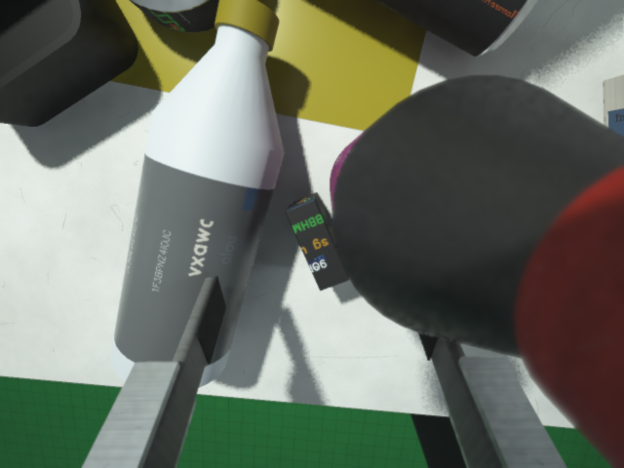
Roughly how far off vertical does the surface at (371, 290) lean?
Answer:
About 26 deg.
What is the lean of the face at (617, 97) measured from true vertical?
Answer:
About 0 deg.
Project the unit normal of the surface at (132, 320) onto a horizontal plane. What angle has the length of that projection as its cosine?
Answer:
About 66 deg.
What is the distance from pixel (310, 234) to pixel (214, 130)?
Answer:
About 0.074 m.
